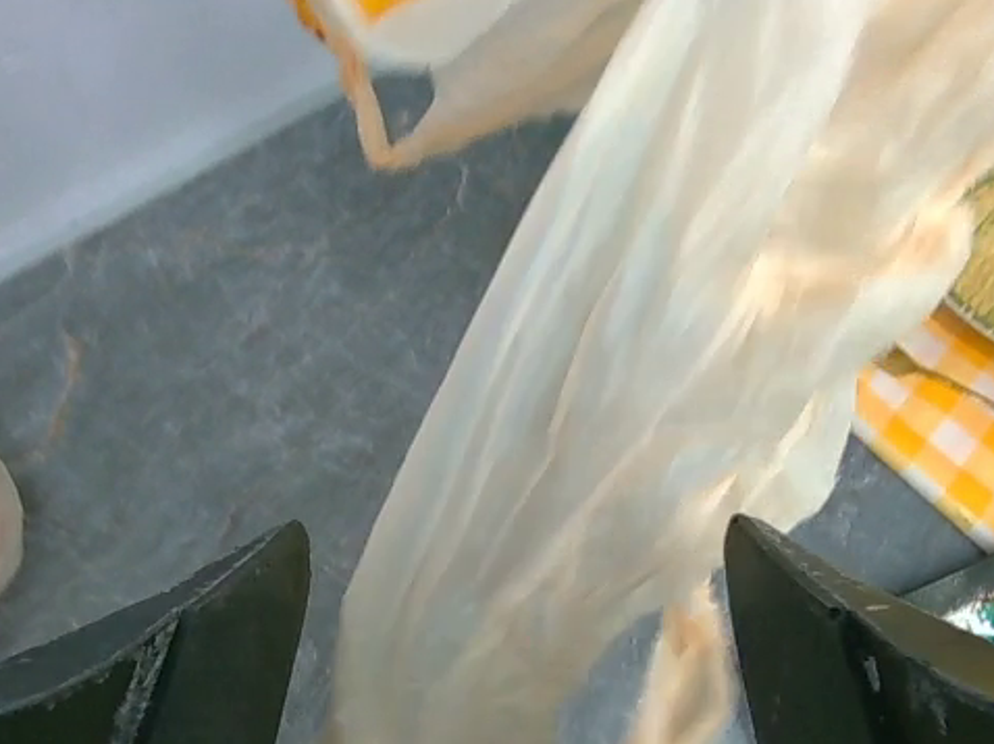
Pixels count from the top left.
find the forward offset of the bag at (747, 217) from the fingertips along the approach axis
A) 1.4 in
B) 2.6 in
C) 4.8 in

A) 1.4 in

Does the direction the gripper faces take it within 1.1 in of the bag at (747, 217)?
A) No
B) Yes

A) No

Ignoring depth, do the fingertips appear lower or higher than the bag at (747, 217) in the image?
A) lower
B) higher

A) lower

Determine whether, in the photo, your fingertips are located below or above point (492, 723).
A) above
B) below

A) above

